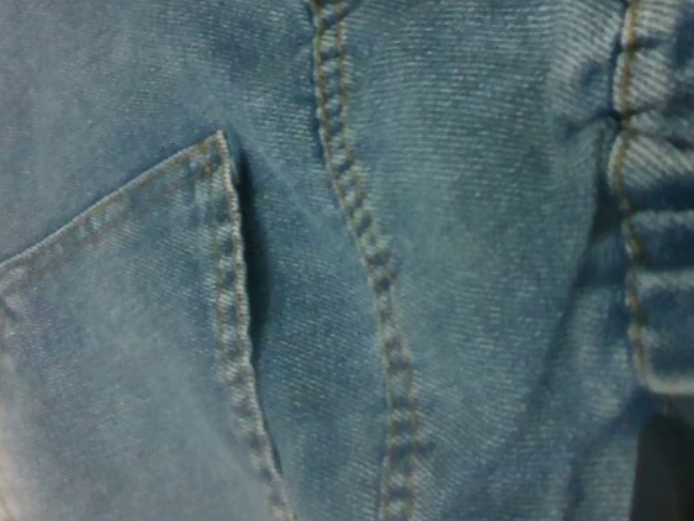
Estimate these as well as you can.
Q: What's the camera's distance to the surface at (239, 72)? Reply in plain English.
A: Close to 0.189 m.
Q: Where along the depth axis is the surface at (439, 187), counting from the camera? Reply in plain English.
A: Depth: 0.155 m.
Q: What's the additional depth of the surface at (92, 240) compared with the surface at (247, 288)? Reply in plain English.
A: The gap is 0.035 m.
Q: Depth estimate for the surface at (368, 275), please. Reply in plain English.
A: Depth: 0.170 m.
